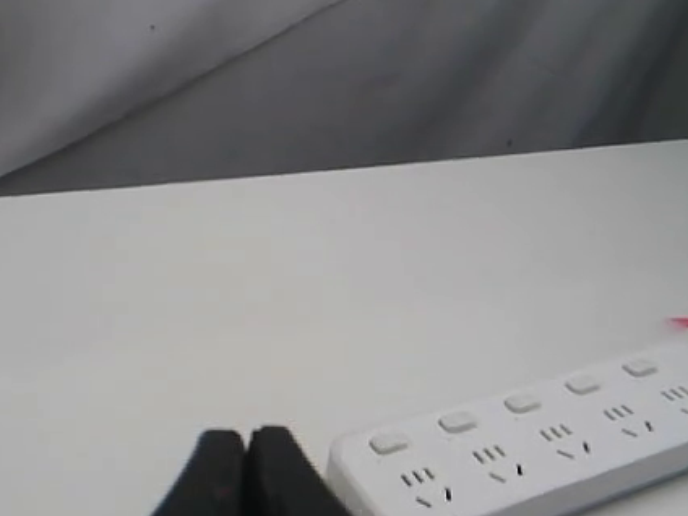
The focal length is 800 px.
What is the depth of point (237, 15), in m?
0.912
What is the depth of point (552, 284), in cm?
59.3
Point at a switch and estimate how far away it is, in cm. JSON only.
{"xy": [456, 422], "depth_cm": 41.3}
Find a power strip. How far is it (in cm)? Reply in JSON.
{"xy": [442, 485], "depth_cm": 37.6}
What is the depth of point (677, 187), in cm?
74.7
